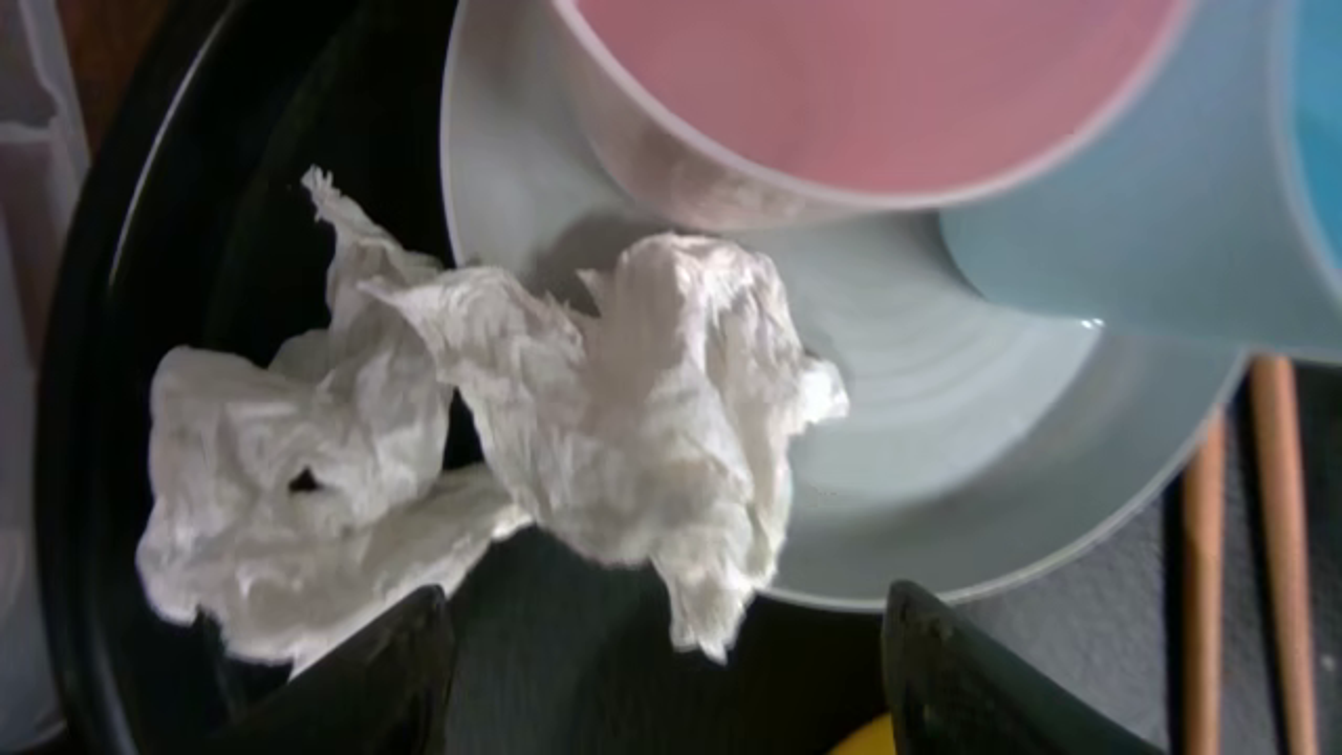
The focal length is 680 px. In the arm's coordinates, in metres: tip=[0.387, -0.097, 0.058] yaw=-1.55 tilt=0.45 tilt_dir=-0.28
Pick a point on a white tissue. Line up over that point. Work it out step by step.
White tissue: pixel (640, 405)
Spot straight below the gripper: (656, 590)
Error right in the image ~ -0.002 m
Error up in the image ~ 0.029 m
Image right, in the arm's axes = (cos(yaw), sin(yaw)) = (cos(-1.55), sin(-1.55)) = (0.021, -1.000)
Image up, in the arm's axes = (-sin(yaw), cos(yaw)) = (1.000, 0.021)
Move = error right * image right + error up * image up = -0.002 * (0.021, -1.000) + 0.029 * (1.000, 0.021) = (0.029, 0.003) m
New position = tip + move = (0.387, -0.097) + (0.029, 0.003) = (0.416, -0.094) m
Length of the move = sqrt(0.029**2 + 0.003**2) = 0.029 m
Lined up before the move (within 0.02 m)? 0.029 >= 0.02, so no
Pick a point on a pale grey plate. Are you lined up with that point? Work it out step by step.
Pale grey plate: pixel (1018, 433)
Spot straight below the gripper: (656, 590)
Error right in the image ~ 0.096 m
Error up in the image ~ 0.019 m
Image right, in the arm's axes = (cos(yaw), sin(yaw)) = (cos(-1.55), sin(-1.55)) = (0.021, -1.000)
Image up, in the arm's axes = (-sin(yaw), cos(yaw)) = (1.000, 0.021)
Move = error right * image right + error up * image up = 0.096 * (0.021, -1.000) + 0.019 * (1.000, 0.021) = (0.021, -0.096) m
New position = tip + move = (0.387, -0.097) + (0.021, -0.096) = (0.408, -0.193) m
Length of the move = sqrt(0.021**2 + (-0.096)**2) = 0.098 m
Lined up (within 0.02 m)? 0.098 >= 0.02, so no
